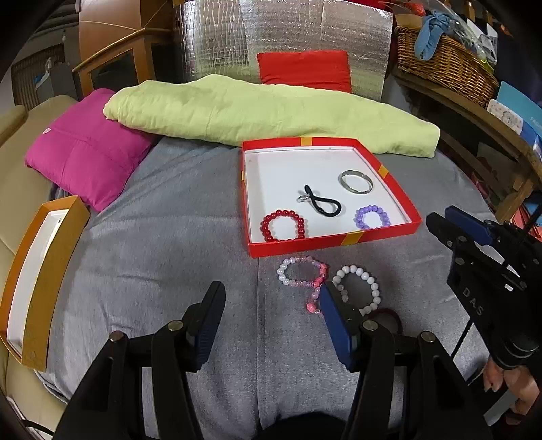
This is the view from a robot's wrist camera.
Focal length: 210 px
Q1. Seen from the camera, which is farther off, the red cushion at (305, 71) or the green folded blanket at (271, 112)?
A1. the red cushion

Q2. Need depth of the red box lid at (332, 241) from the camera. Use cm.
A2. approx. 25.7 centimeters

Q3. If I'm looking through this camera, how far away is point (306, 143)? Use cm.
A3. approx. 42.3 centimeters

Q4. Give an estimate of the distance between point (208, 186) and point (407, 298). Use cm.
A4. approx. 36.1 centimeters

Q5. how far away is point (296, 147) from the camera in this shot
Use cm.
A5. approx. 42.5 centimeters

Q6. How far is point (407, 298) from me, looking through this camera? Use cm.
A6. approx. 21.4 centimeters

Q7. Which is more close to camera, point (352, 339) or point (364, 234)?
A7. point (352, 339)

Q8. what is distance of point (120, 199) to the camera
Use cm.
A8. approx. 33.4 centimeters

